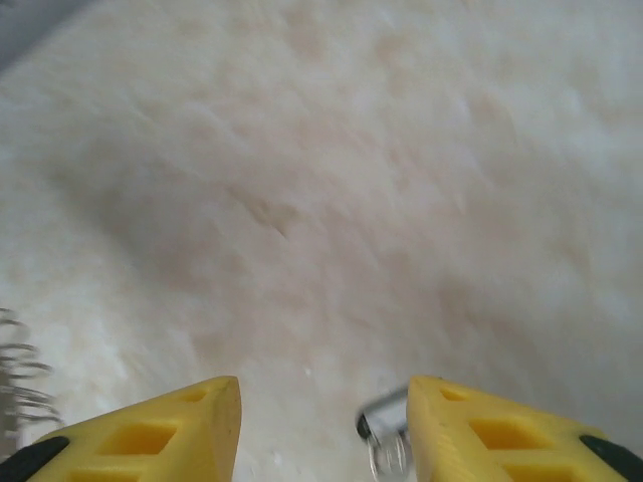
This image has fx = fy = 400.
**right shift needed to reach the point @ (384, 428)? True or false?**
true

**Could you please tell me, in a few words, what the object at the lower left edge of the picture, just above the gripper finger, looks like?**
A metallic wire coil or spiral binding

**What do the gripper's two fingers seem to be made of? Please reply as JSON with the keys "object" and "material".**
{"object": "gripper fingers", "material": "yellow plastic"}

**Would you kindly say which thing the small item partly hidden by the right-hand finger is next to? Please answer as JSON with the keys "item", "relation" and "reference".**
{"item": "small dark grey and clear or silvery object", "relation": "next to", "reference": "right yellow gripper finger"}

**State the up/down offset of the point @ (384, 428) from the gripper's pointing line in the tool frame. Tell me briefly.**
Looks like 12.9cm down.

